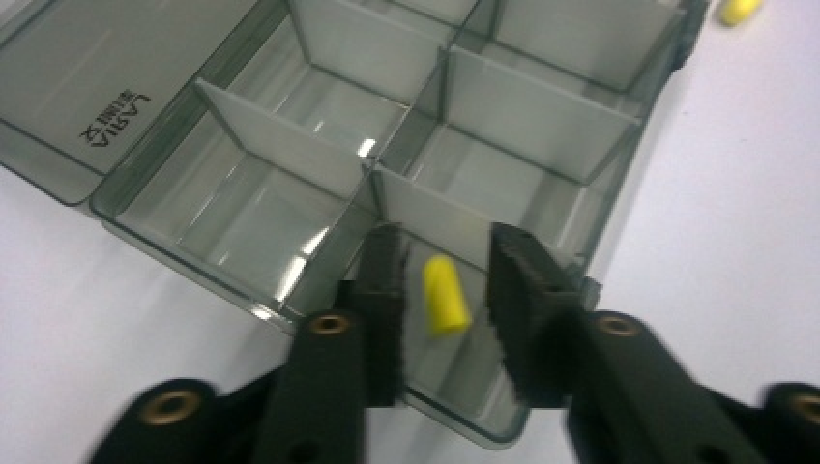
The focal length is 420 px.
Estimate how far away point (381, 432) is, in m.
0.14
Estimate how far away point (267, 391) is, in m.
0.06
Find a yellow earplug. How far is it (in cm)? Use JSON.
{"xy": [445, 294], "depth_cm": 13.4}
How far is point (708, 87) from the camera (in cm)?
18.0
